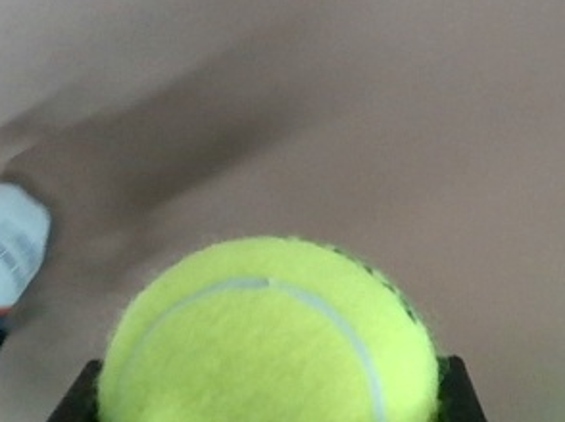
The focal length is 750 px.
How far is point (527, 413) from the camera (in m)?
0.66
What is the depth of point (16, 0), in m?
0.48
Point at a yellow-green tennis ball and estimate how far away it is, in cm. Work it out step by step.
Position in the image: (270, 386)
Opposite edges: (100, 405), (437, 405)
Apparent size = 437 − 100 = 337 px
Real size ≈ 6.0 cm
Distance = focal length × real size / apparent size = 750 × 6.0 / 337 = 13.4 cm
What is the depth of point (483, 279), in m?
0.58
